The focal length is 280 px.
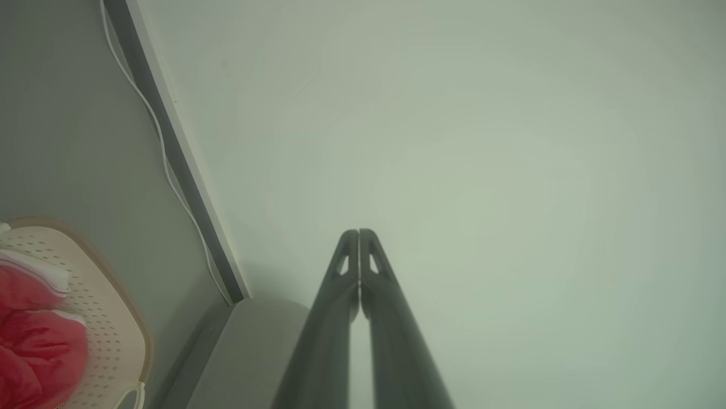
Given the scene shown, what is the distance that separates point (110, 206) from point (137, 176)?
0.094 meters

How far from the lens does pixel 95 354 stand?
40.1 cm

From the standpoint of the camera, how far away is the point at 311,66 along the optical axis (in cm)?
56.3

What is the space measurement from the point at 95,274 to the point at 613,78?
3.124 ft

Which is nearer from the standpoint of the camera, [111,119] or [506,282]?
[111,119]

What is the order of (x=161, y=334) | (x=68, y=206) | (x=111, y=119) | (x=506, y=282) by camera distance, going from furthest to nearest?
1. (x=506, y=282)
2. (x=161, y=334)
3. (x=111, y=119)
4. (x=68, y=206)

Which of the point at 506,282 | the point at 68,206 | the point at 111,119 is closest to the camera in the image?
the point at 68,206

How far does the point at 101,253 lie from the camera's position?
495 mm

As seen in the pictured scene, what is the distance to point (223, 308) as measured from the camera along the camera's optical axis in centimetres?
88.9

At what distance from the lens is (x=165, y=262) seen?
655 millimetres

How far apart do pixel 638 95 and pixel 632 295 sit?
602 mm

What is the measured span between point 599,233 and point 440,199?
0.436 m

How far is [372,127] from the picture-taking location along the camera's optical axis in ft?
2.038

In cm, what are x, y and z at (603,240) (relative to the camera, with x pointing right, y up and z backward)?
(63.8, -6.7, -72.0)

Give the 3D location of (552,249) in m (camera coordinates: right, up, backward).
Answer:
(0.514, -0.093, -0.750)

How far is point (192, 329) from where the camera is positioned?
0.737 metres

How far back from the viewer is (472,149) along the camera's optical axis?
63.2cm

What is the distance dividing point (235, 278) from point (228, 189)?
0.320 metres

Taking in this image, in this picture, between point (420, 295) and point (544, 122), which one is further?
point (420, 295)

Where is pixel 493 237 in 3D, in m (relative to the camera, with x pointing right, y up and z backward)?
(0.347, -0.059, -0.747)

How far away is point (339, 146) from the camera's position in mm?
650

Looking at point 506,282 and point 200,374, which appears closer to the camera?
point 200,374

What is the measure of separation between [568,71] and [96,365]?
3.219 ft
